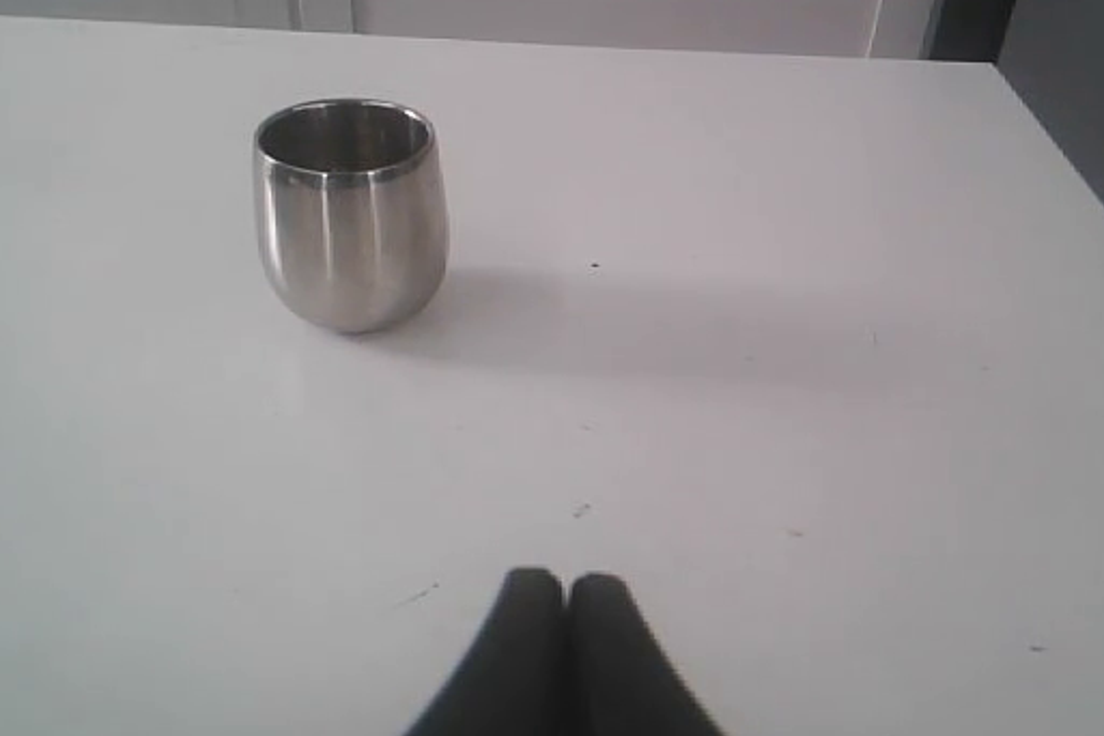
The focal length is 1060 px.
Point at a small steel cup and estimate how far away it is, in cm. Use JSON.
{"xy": [349, 184], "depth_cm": 38.5}
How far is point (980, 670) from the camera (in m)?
0.313
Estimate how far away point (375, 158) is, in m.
0.446
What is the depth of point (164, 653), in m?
0.307
